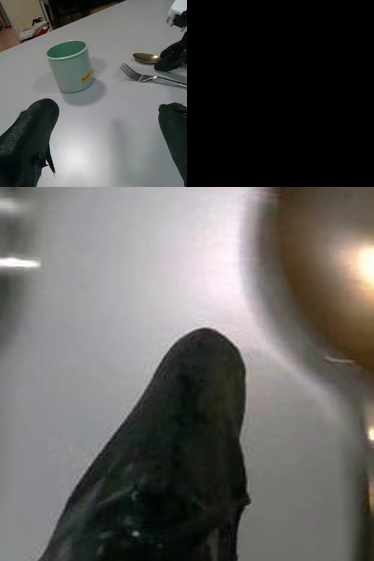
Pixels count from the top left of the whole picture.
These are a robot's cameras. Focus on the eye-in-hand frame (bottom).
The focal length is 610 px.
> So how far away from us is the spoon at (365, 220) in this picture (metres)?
The spoon at (365, 220) sits about 0.107 m away.
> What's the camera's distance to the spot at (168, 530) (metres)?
That's 0.065 m.
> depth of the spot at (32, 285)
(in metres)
Estimated at 0.112 m.
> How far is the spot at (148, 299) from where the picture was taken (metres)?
0.113 m or so.
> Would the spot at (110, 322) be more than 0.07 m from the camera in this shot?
Yes
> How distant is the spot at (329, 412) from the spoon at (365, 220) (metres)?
About 0.036 m apart.
